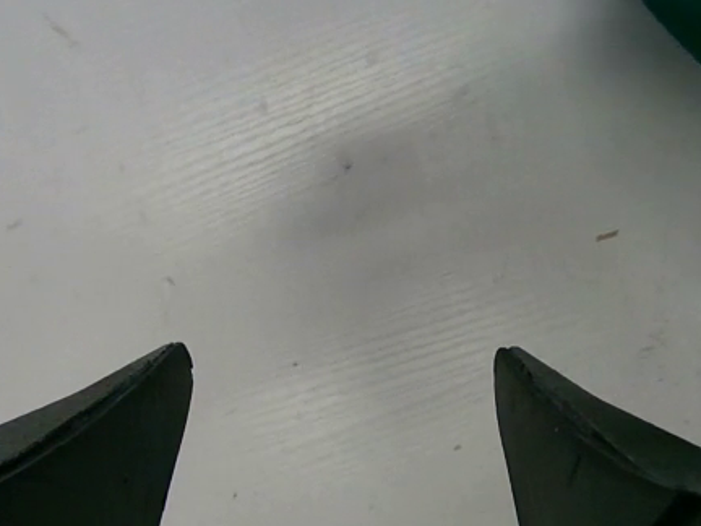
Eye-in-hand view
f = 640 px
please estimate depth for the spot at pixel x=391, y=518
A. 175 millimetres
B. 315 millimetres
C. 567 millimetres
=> B. 315 millimetres
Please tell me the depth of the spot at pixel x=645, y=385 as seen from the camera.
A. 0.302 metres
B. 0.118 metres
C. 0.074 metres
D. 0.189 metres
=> A. 0.302 metres
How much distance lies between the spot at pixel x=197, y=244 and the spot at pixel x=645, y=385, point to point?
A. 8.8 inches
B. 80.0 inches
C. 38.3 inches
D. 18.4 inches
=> A. 8.8 inches
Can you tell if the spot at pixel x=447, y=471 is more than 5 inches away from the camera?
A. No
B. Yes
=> B. Yes
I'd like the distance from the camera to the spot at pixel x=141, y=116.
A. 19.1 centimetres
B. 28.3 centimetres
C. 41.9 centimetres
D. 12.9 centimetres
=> B. 28.3 centimetres
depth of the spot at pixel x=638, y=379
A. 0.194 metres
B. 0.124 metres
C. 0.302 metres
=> C. 0.302 metres
